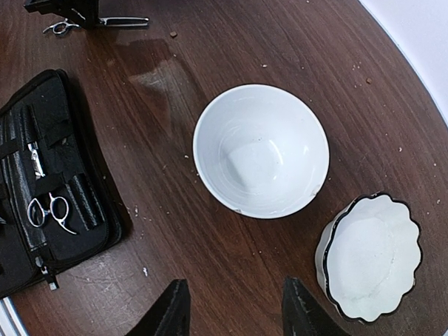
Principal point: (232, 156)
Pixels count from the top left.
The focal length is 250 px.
The camera defines the axes x right, y down, z forward. What's the position of the scissors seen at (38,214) relative to it in cm?
Answer: [-20.4, 6.0, 20.5]
